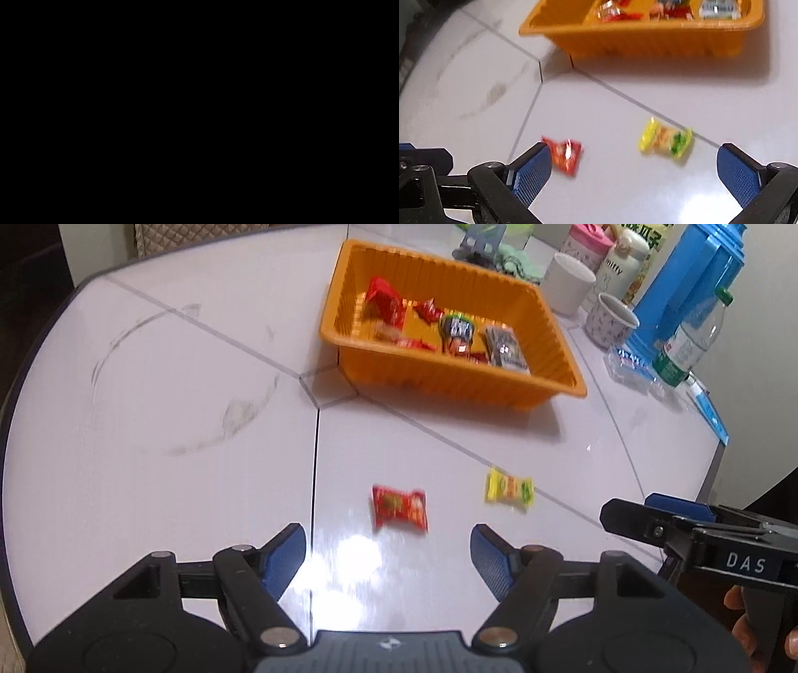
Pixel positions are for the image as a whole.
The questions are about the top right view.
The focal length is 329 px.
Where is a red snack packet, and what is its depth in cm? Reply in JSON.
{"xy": [564, 152], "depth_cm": 30.4}
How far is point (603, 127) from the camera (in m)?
0.332
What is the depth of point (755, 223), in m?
0.063
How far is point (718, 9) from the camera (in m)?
0.357
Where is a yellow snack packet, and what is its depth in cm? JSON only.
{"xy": [665, 140], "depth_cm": 28.2}
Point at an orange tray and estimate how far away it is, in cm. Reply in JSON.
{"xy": [565, 34], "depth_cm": 37.0}
